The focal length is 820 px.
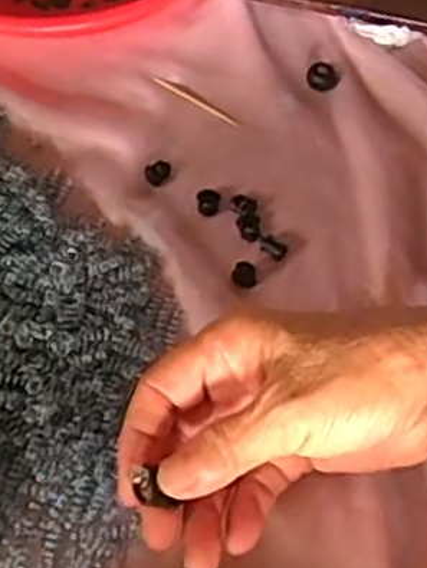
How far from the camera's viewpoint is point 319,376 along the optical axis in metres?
0.31

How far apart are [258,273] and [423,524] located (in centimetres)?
14.4

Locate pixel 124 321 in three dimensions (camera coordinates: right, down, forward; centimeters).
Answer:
(-4.4, 1.7, 41.5)

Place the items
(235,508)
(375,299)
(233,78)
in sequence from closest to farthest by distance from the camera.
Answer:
(235,508), (375,299), (233,78)

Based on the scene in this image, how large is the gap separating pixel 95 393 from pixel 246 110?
0.19m

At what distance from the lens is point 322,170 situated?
0.46m

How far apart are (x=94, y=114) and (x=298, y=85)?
0.413ft

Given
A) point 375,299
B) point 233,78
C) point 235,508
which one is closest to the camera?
point 235,508

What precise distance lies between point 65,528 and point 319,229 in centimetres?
19.3

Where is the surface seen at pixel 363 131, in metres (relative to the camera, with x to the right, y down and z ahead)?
(0.088, -0.089, 0.476)

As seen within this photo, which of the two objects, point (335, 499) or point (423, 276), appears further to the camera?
point (423, 276)

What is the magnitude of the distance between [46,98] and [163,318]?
162 mm

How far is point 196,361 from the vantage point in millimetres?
337

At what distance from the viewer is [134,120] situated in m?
0.48

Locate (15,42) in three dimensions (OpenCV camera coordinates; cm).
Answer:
(-12.4, -15.0, 50.0)

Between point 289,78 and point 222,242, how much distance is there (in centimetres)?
12.3

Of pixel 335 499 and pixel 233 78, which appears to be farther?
pixel 233 78

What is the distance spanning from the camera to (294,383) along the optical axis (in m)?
0.31

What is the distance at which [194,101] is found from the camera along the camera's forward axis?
0.49 meters

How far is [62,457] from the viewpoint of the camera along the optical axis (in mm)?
383

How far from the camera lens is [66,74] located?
1.628 feet

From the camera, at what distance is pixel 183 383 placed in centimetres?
34.0

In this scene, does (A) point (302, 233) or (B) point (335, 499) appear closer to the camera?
(B) point (335, 499)
